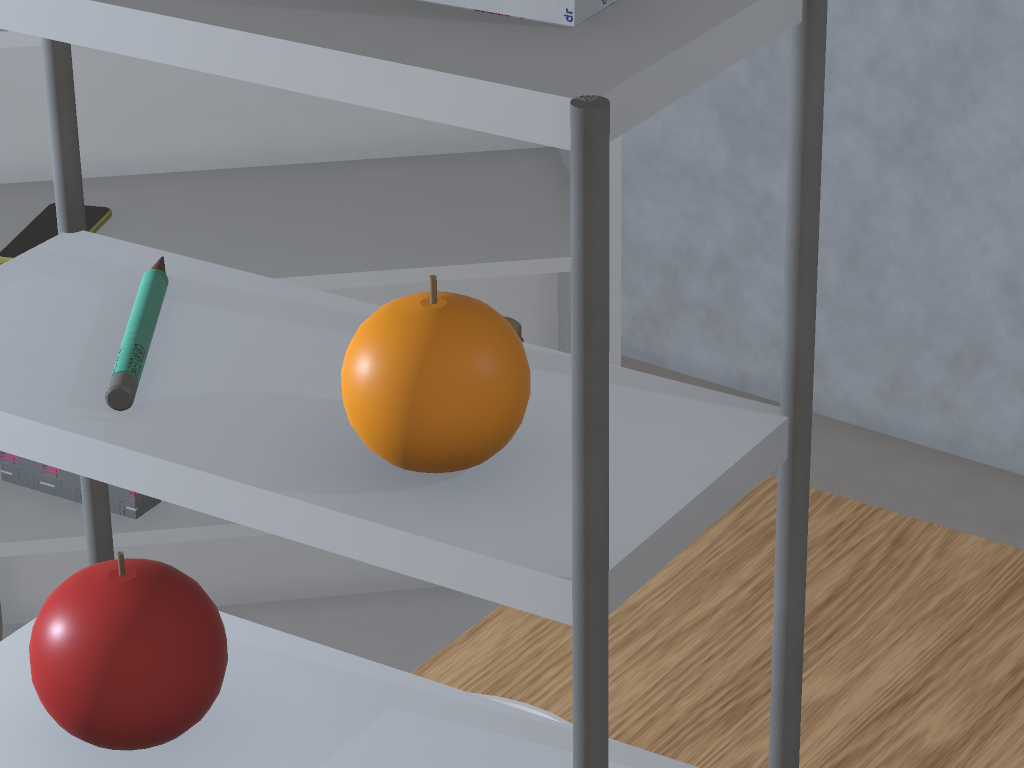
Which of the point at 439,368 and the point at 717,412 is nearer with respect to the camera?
the point at 439,368

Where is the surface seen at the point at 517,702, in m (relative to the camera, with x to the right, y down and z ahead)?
(0.003, 0.163, 1.463)

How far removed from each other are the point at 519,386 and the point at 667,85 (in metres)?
0.140

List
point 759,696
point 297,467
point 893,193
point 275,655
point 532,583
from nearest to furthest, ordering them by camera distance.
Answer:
point 532,583
point 297,467
point 275,655
point 759,696
point 893,193

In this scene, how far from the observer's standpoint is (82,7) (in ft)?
3.216

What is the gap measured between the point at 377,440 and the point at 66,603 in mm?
210

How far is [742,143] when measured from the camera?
3.819 meters

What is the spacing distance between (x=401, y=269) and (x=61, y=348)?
5.940 ft

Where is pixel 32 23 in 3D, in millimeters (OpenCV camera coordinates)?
(-167, -125, 996)

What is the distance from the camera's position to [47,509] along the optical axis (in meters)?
3.071

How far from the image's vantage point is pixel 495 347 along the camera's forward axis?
3.298 ft

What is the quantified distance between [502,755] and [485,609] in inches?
88.38

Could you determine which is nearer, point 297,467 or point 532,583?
point 532,583

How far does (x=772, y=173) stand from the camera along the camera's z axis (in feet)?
12.491

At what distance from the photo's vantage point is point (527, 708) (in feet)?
4.785

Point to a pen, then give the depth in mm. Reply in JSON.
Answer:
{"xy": [137, 338], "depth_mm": 1113}

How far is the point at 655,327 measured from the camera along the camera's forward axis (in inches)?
158.56

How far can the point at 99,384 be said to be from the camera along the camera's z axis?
1.102 meters
